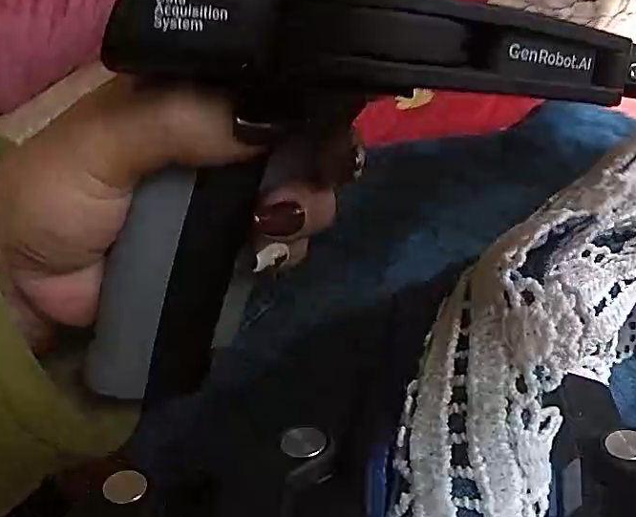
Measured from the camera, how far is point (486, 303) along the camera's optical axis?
0.10 metres

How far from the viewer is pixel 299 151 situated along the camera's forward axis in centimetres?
16.5

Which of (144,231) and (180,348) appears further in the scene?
(180,348)

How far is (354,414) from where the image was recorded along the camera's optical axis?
89mm

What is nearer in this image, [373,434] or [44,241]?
[373,434]

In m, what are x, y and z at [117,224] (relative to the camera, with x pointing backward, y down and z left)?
(-0.164, -0.008, 0.059)

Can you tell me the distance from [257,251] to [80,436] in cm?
9.3

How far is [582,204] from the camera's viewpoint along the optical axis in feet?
0.35

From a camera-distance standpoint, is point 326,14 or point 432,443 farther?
point 326,14

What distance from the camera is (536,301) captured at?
0.09 m

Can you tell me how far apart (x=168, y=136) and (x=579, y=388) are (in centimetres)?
11.0

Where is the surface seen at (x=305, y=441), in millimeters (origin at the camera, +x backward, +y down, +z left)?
(-84, 27, 3)

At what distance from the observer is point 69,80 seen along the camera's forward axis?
2.016ft

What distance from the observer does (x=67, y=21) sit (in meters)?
0.55

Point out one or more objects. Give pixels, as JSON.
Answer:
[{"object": "wide white lace hem", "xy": [565, 294]}]

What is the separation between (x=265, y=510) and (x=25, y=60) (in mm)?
631

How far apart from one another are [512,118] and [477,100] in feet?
0.09

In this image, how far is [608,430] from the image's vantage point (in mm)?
77
